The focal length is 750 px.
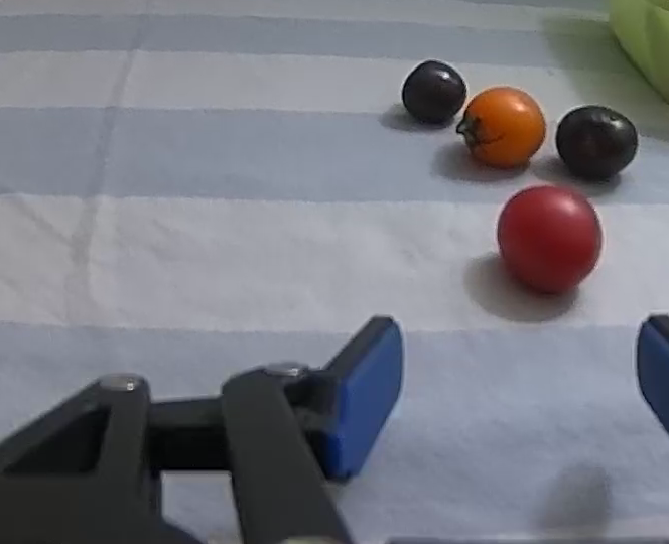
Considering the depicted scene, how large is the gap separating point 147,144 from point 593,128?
0.527 feet

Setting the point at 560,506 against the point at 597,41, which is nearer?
the point at 560,506

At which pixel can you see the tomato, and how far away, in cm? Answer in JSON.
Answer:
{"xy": [550, 238], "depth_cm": 19.5}

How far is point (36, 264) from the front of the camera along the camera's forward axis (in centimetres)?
21.1

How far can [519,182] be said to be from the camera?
25.3 centimetres

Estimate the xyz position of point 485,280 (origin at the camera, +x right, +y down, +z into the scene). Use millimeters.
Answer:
(43, 3, 212)

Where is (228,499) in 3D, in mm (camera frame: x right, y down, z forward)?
(-24, 48, 155)

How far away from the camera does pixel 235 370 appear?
0.183m

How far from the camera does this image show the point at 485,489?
156 mm

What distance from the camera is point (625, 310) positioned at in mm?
201

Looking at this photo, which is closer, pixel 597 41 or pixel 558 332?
pixel 558 332

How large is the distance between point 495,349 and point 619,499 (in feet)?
0.174

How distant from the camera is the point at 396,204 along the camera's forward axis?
24.2cm

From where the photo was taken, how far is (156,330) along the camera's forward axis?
193 millimetres

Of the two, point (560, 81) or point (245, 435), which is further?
point (560, 81)

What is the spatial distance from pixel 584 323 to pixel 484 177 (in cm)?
7.7

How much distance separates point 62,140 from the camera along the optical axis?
267 millimetres

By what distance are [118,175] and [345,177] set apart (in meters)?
0.079
